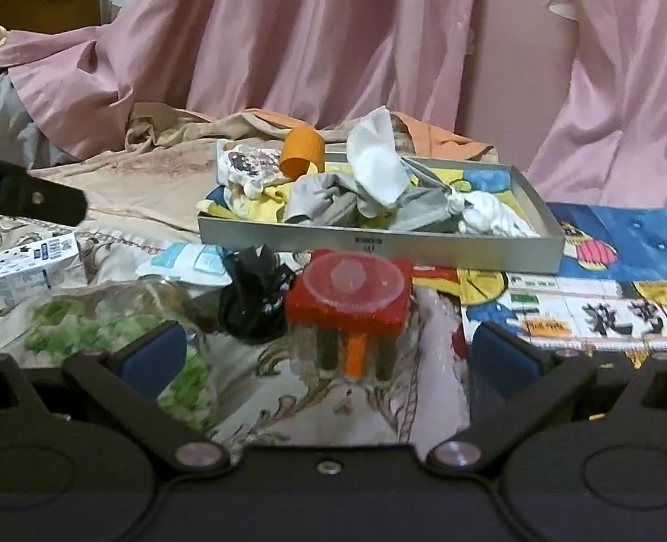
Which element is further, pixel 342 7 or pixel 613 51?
pixel 342 7

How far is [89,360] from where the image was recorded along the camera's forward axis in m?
0.086

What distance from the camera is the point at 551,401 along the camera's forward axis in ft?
0.240

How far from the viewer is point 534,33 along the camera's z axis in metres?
0.699

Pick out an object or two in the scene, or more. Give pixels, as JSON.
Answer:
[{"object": "small white carton", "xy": [31, 269]}, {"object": "red-lidded clear jar", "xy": [351, 299]}, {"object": "white cloth", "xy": [378, 163]}, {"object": "orange cup", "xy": [302, 152]}, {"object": "black bag", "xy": [255, 299]}, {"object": "grey cloth", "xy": [328, 201]}]

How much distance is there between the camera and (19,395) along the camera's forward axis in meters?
0.068

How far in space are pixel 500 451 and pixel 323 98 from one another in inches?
33.33

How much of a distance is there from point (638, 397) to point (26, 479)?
104mm

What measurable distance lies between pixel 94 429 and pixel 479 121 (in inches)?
34.18

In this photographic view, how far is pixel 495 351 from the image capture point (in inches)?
4.51

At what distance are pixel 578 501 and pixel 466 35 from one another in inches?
34.26

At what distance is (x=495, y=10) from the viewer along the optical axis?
715mm

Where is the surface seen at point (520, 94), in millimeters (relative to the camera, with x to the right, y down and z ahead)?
(355, -336, 752)

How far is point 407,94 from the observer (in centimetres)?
77.3

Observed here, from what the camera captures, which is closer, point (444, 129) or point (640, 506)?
point (640, 506)

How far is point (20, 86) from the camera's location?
0.624 m

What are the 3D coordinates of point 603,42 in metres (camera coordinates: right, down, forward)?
(0.435, -0.366, 0.557)
